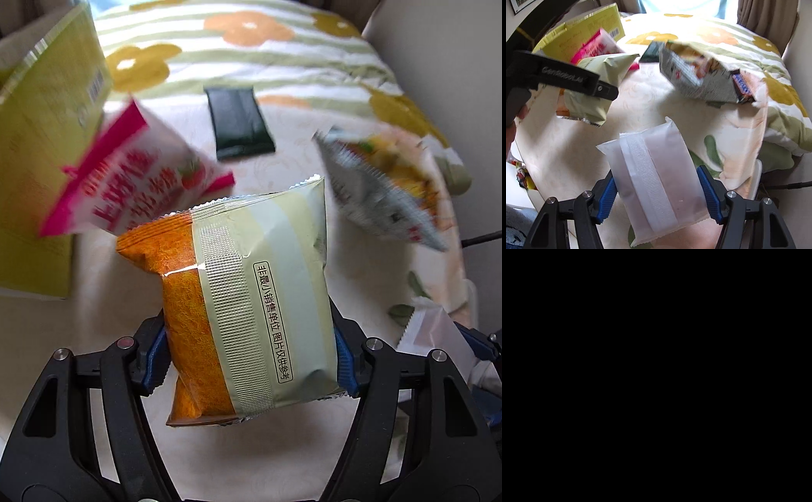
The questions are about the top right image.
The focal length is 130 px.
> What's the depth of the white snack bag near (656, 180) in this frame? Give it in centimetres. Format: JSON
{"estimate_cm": 9}
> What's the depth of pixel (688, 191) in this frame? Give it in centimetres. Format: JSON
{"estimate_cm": 9}
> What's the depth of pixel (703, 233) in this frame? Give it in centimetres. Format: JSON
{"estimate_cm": 11}
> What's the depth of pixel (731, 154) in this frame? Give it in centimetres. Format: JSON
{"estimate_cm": 15}
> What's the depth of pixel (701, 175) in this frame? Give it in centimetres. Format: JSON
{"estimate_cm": 9}
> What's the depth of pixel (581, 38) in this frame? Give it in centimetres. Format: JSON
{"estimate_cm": 21}
